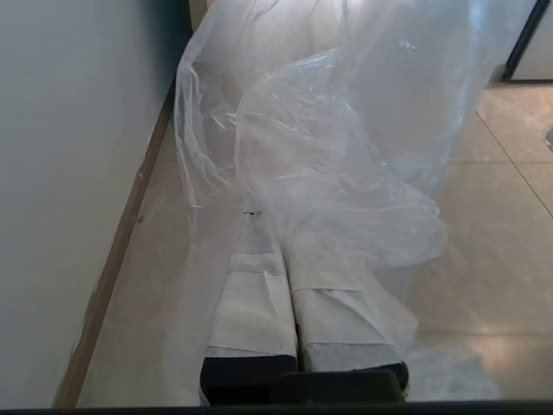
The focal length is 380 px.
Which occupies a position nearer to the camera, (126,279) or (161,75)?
(126,279)

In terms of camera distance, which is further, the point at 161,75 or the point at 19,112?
the point at 161,75

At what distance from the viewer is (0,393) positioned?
19.87 inches

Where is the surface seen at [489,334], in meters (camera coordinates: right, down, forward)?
(0.470, 0.281, 0.864)

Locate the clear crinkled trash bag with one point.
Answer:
(322,144)

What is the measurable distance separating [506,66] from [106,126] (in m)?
1.64

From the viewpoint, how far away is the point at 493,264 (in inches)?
39.45

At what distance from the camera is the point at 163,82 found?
1.38 metres

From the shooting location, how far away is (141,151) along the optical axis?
44.89 inches

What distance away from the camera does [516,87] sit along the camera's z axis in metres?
1.68

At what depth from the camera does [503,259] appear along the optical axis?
1012 millimetres

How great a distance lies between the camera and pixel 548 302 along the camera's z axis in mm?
926

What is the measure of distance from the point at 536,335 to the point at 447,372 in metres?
0.23

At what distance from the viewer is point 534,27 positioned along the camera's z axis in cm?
153.1

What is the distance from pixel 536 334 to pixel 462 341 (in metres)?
0.17

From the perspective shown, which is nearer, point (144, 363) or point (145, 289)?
point (144, 363)

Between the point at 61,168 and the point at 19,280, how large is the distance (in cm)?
22.4

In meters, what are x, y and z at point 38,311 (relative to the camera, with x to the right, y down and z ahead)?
(-0.405, 0.177, 0.597)
